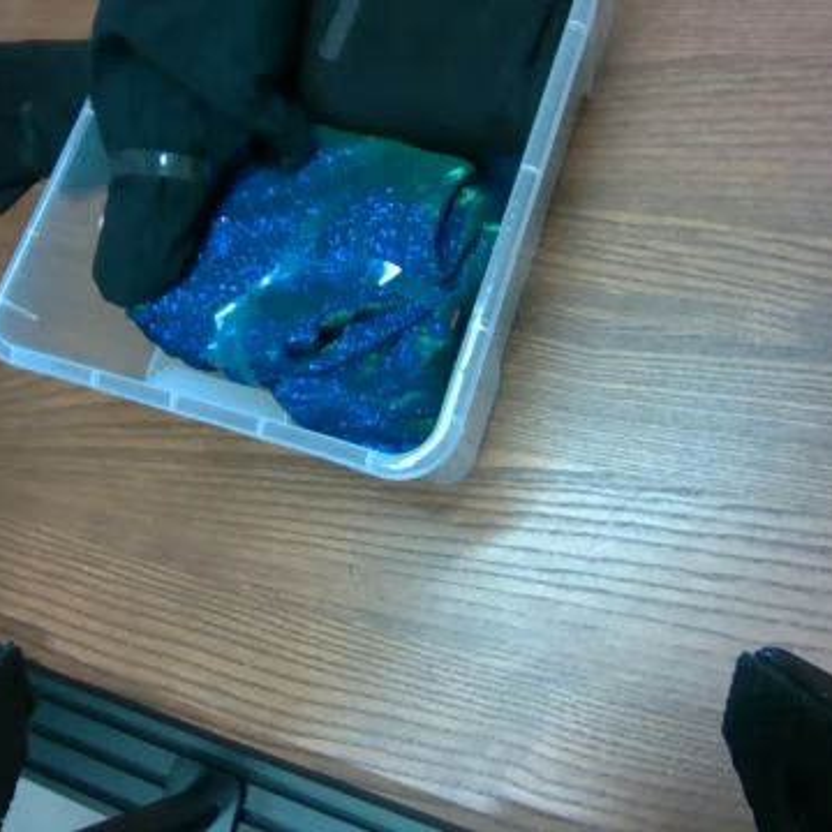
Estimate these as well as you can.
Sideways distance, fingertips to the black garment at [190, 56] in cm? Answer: left: 10.3
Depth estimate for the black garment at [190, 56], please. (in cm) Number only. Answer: 40.2
